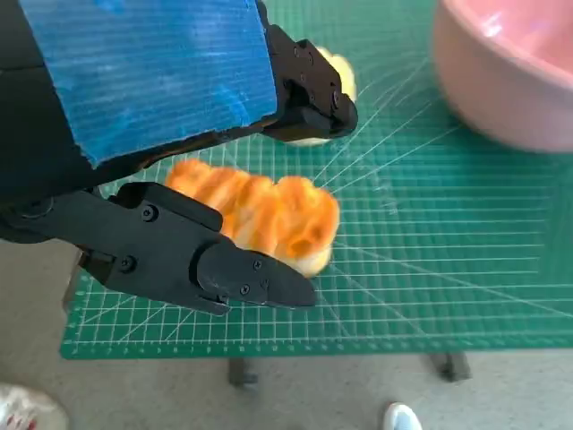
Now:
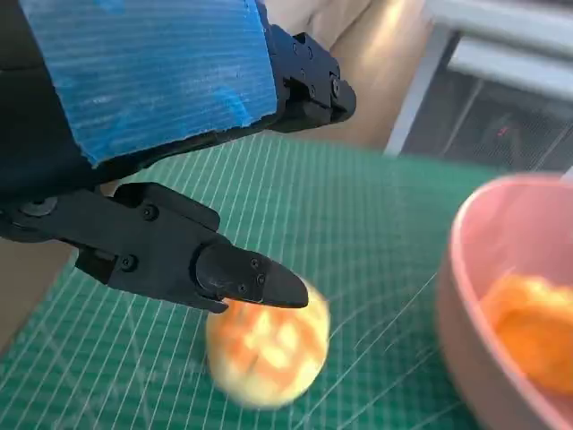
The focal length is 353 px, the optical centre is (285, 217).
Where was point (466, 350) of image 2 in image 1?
[456, 47]
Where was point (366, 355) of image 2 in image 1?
[382, 109]
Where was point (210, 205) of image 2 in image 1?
hidden
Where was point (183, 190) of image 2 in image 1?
hidden
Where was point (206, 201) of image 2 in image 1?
hidden
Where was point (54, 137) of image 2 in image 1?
on the gripper
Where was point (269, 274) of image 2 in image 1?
on the gripper
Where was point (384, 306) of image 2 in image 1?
[393, 78]
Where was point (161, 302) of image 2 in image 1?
hidden
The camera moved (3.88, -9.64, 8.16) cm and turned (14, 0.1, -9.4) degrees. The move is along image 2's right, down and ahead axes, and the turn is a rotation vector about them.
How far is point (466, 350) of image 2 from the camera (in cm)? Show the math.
Match in image 1: (456, 47)
Lens distortion: small
Corrected for the turn = (456, 47) rotated by (-14, -0.1, 9.4) degrees = (460, 171)
Disparity in y = 171 - 350 = -179 px
Pixels from centre = 171 - 217 = -46 px
Depth = (focal length * move down - pixels from centre * move ahead) / disparity = (353 * (-9.64) - (-46) * 8.16) / (-179) = (-3402.92 - (-375.36)) / (-179) = -3027.56 / (-179) = 16.9 cm
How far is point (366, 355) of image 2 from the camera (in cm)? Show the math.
Match in image 1: (382, 109)
Lens distortion: small
Corrected for the turn = (382, 109) rotated by (-14, -0.1, 9.4) degrees = (387, 214)
Disparity in y = 214 - 355 = -141 px
Pixels from centre = 214 - 217 = -3 px
Depth = (focal length * move down - pixels from centre * move ahead) / disparity = (353 * (-9.64) - (-3) * 8.16) / (-141) = (-3402.92 - (-24.48)) / (-141) = -3378.44 / (-141) = 24.0 cm
